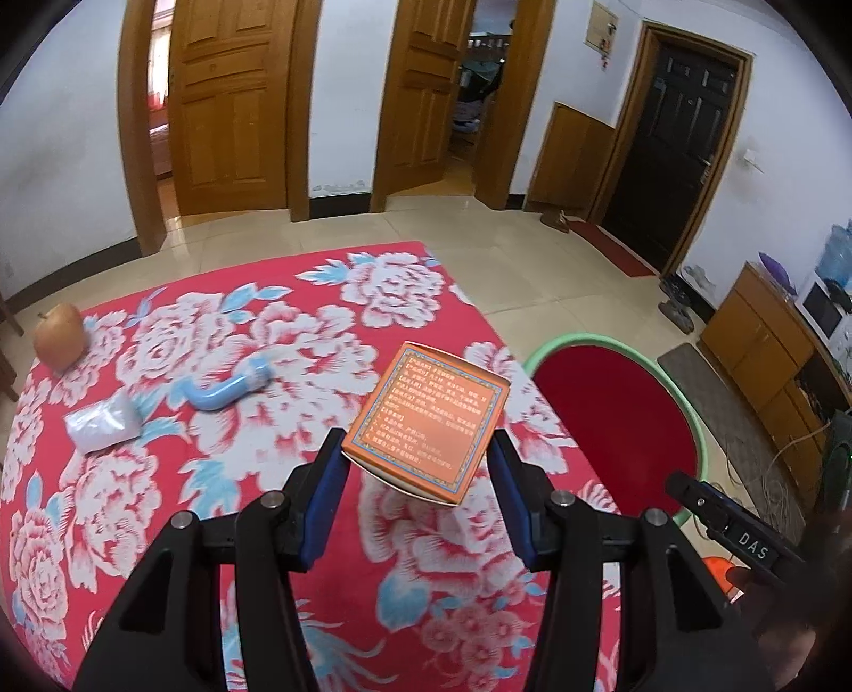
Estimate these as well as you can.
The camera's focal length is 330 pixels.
Is the breadth of the orange box at (421,433) smaller than 3 centimetres?
A: Yes
B: No
B: No
Which one is deeper in the image, the blue curved tube at (255,376) or the orange box at (421,433)?
A: the blue curved tube
B: the orange box
A: the blue curved tube
What is the distance between the blue curved tube at (255,376) and the orange box at (421,433), measured point to point?
A: 8.0 centimetres
B: 16.0 centimetres
B: 16.0 centimetres
